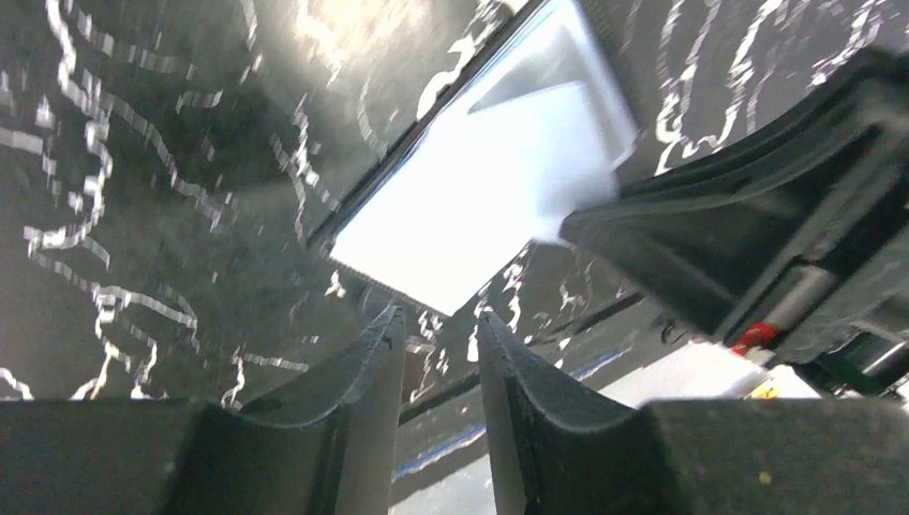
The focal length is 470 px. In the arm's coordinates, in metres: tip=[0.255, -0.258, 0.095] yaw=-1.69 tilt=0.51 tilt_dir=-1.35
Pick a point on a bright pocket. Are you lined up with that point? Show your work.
Bright pocket: at (483, 181)
Spot straight below the gripper: (361, 203)
Offset right in the picture ≈ 0.060 m
Offset up in the picture ≈ -0.005 m (measured parallel to the ground, though from here the point appears above the landing spot)
Picture right, in the arm's axes = (cos(yaw), sin(yaw)) = (cos(-1.69), sin(-1.69)) = (-0.119, -0.993)
Picture up, in the arm's axes = (-sin(yaw), cos(yaw)) = (0.993, -0.119)
Move = offset right × picture right + offset up × picture up = 0.060 × (-0.119, -0.993) + (-0.005) × (0.993, -0.119) = (-0.012, -0.059) m
Goal = tip + move = (0.255, -0.258) + (-0.012, -0.059) = (0.243, -0.317) m
Length of the move = √((-0.012)² + (-0.059)²) = 0.060 m
Lined up (within 0.02 m)? 0.060 ≥ 0.02, so no
